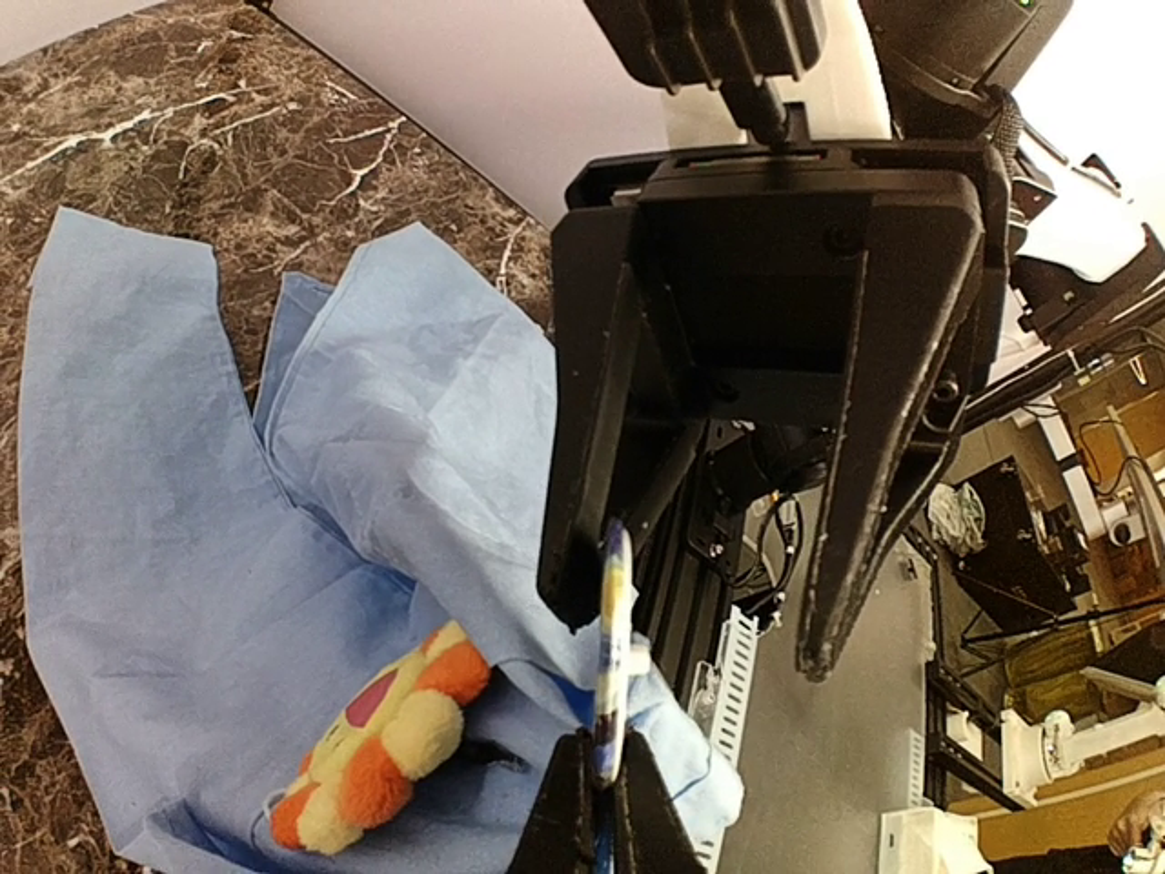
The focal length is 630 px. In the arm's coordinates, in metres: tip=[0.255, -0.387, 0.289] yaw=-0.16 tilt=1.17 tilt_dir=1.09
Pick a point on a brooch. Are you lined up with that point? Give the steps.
Brooch: pixel (384, 738)
Spot straight below the gripper: (516, 775)
Gap right in the image ≈ -0.024 m
Gap up in the image ≈ 0.005 m
Image right, in the arm's axes = (cos(yaw), sin(yaw)) = (cos(-0.16), sin(-0.16)) = (0.987, -0.159)
Image up, in the arm's axes = (-sin(yaw), cos(yaw)) = (0.159, 0.987)
Move = gap right × image right + gap up × image up = -0.024 × (0.987, -0.159) + 0.005 × (0.159, 0.987) = (-0.023, 0.009) m
Target = tip + move = (0.255, -0.387) + (-0.023, 0.009) = (0.232, -0.378) m
Distance to move = √((-0.023)² + 0.009²) = 0.025 m
Lined up (within 0.02 m)? 0.025 ≥ 0.02, so no
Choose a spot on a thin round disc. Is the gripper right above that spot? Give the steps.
Thin round disc: pixel (614, 638)
Spot straight below the gripper: (516, 775)
Gap right in the image ≈ -0.007 m, ignoring height (the point only appears right of the landing spot because of the viewpoint)
Gap up in the image ≈ 0.017 m
Image right, in the arm's axes = (cos(yaw), sin(yaw)) = (cos(-0.16), sin(-0.16)) = (0.987, -0.159)
Image up, in the arm's axes = (-sin(yaw), cos(yaw)) = (0.159, 0.987)
Move = gap right × image right + gap up × image up = -0.007 × (0.987, -0.159) + 0.017 × (0.159, 0.987) = (-0.004, 0.018) m
Target = tip + move = (0.255, -0.387) + (-0.004, 0.018) = (0.251, -0.369) m
Distance to move = √((-0.004)² + 0.018²) = 0.018 m
Lined up (within 0.02 m)? 0.018 < 0.02, so yes
